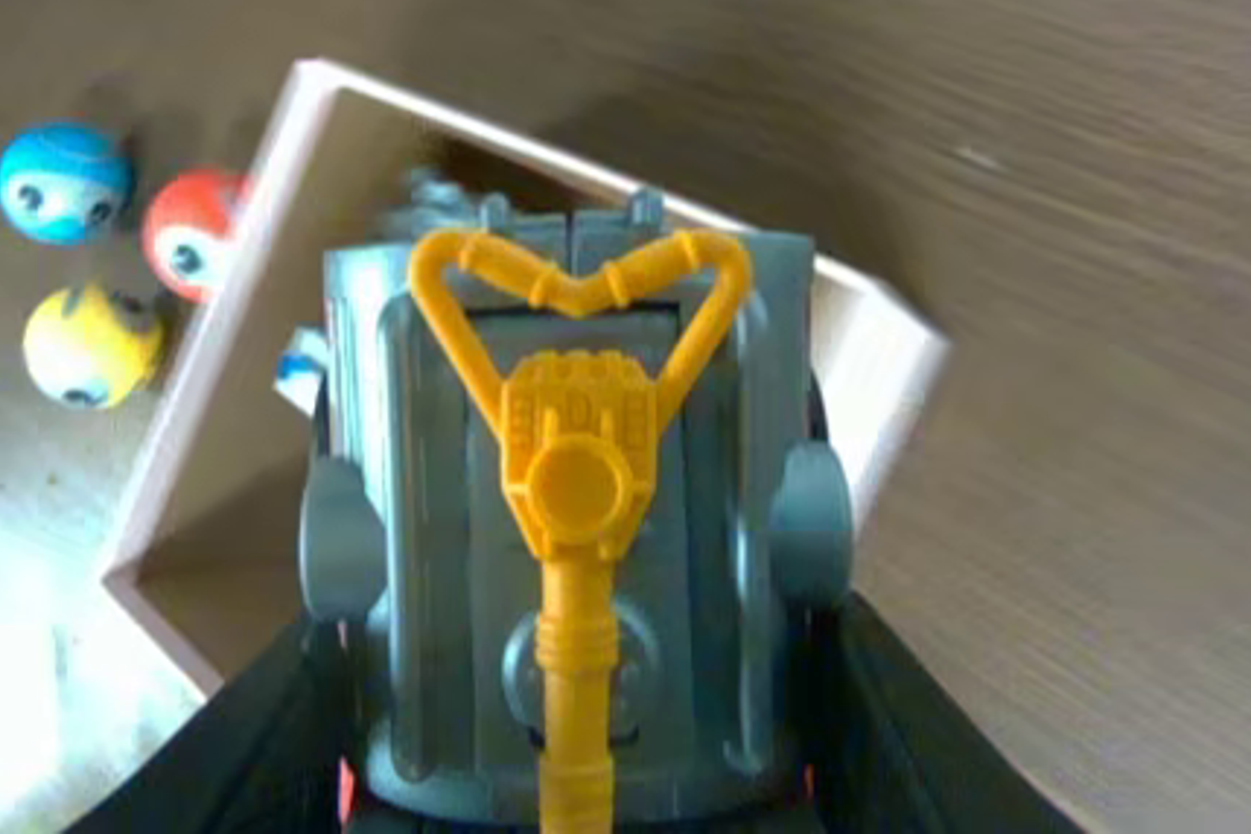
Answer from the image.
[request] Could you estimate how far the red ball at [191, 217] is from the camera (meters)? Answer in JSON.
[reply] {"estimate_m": 0.394}
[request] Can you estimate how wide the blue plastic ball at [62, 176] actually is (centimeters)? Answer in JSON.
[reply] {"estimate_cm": 5.9}
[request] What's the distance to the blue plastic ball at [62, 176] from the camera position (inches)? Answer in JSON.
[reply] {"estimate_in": 18.2}
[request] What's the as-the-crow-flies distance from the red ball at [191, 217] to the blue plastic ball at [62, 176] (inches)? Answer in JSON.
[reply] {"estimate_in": 4.5}
